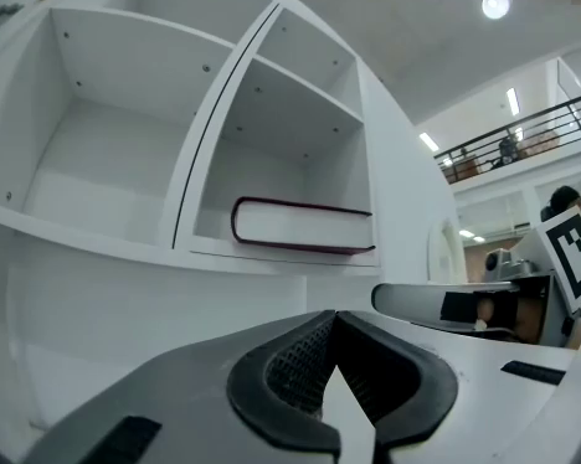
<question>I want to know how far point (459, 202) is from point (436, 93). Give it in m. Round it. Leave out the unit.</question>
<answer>2.4</answer>
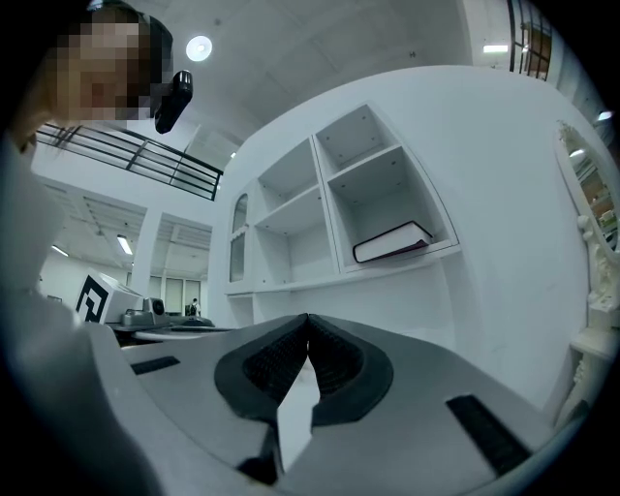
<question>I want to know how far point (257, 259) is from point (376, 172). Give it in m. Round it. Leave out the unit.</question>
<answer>0.6</answer>
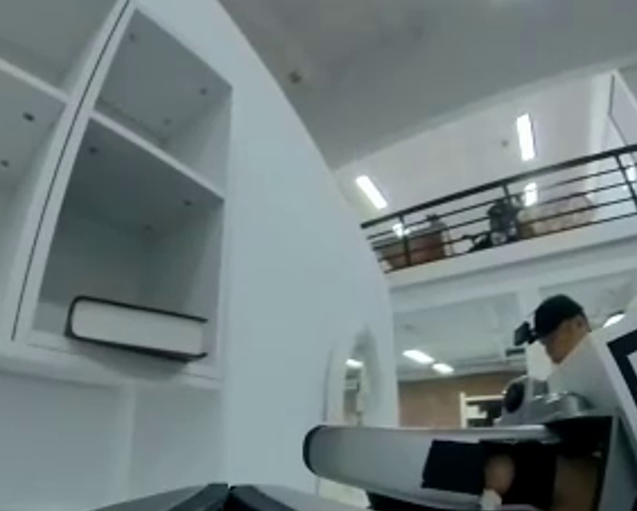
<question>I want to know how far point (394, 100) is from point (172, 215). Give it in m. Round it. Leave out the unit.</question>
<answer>4.4</answer>
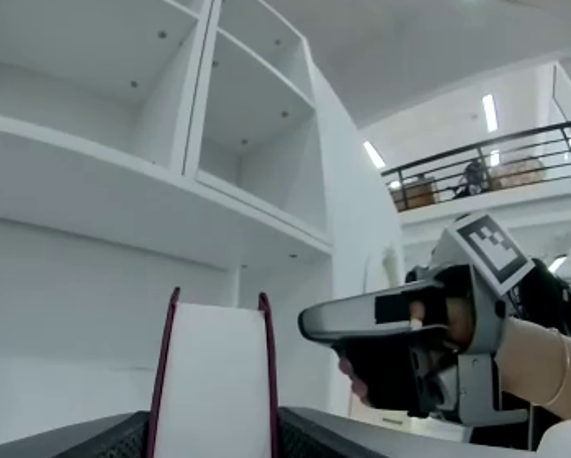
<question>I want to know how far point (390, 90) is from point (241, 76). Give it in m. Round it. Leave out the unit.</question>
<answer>4.4</answer>
